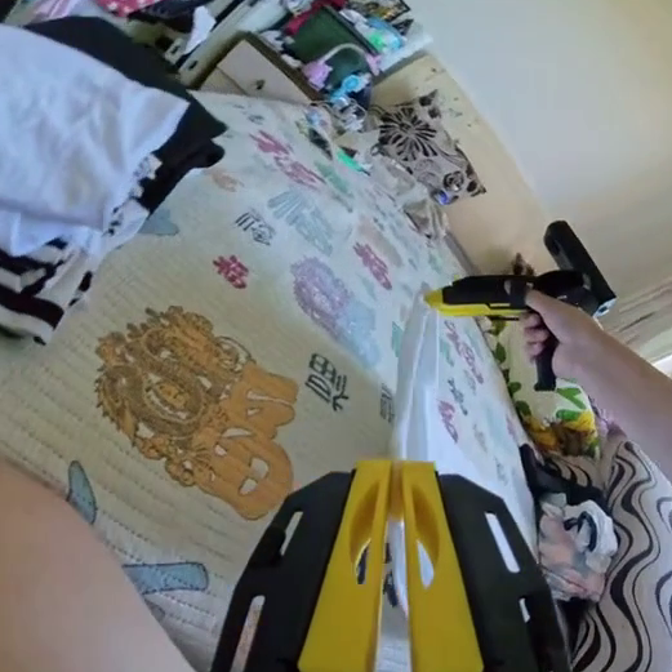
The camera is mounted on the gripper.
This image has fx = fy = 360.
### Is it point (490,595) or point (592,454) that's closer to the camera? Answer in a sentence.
Comparing point (490,595) and point (592,454), the smaller distance from the camera belongs to point (490,595).

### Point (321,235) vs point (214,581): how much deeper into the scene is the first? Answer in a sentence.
Behind point (214,581), at a greater camera distance, sits point (321,235), by 18.9 inches.

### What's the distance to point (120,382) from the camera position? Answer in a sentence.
The z-distance from the camera to point (120,382) is 9.8 inches.

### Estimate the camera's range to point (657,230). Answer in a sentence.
The distance from the camera to point (657,230) is 70.3 inches.

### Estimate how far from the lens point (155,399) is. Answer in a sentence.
Looking through the camera, point (155,399) is about 10.3 inches away.

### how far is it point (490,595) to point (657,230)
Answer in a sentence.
The distance from point (490,595) to point (657,230) is 109.0 inches.

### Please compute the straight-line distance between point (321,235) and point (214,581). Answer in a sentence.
Between point (321,235) and point (214,581), the distance is 23.5 inches.

